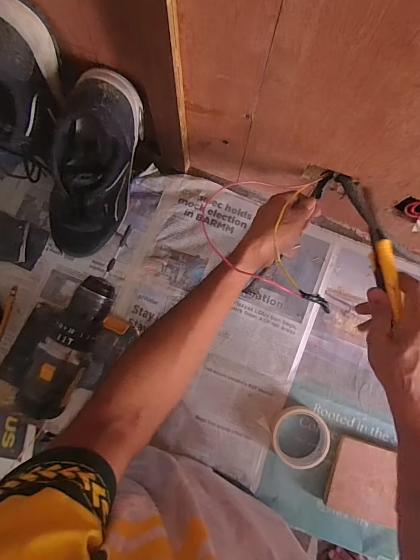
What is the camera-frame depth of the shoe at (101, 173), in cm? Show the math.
Edge pixels: (111, 70), (71, 256)
Physical span across the view ~ 26.9 cm
Span in the image = sqrt((111 - 71)**2 + (256 - 70)**2) = 190 px
Focal length ~ 330 px
Depth = focal length * physical span / span in the image = 330 * 26.9 / 190 = 46.7 cm
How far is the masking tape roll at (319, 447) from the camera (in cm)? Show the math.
Edge pixels: (300, 405), (300, 470)
Physical span across the view ~ 10.5 cm
Span in the image = 470 - 405 = 65 px
Depth = focal length * physical span / span in the image = 330 * 10.5 / 65 = 53.3 cm
